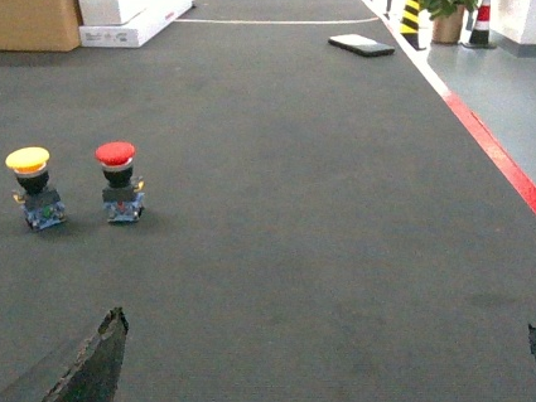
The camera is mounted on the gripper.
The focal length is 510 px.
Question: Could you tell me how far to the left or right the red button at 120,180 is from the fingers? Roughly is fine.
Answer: left 17 cm

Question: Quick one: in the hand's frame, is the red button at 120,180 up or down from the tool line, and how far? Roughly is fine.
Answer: down 16 cm

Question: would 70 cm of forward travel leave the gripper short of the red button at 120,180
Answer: no

